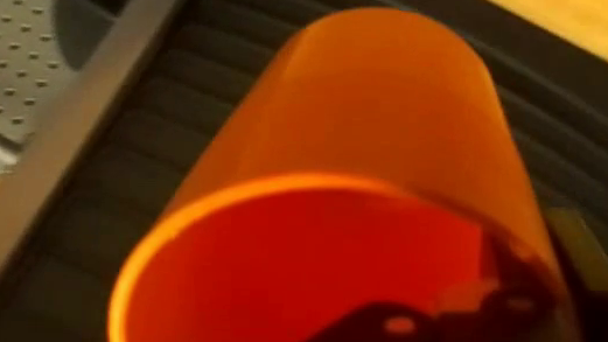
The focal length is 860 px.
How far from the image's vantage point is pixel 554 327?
0.390 feet

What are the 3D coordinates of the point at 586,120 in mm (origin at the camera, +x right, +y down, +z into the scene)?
(206, -37, 609)

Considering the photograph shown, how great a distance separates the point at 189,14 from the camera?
2.086ft

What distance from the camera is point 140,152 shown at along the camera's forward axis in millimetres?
596

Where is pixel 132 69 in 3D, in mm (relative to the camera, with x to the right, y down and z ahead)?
(-116, -70, 601)

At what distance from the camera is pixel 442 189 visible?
127 millimetres

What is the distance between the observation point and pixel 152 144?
1.964 ft

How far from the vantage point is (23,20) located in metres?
1.13

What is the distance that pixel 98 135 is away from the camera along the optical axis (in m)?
0.59

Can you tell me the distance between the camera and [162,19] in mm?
615

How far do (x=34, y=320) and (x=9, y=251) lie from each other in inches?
1.79

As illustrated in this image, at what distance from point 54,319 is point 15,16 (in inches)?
26.60

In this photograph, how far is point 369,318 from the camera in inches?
4.70

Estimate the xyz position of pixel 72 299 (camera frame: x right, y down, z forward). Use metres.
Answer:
(-0.145, 0.081, 0.558)
